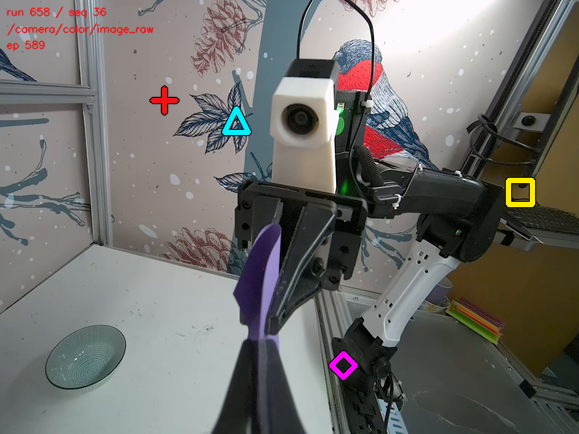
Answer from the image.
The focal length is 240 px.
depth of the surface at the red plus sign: 62 centimeters
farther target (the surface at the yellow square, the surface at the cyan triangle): the surface at the yellow square
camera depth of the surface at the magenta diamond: 58 centimeters
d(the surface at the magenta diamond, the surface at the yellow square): 69 centimeters
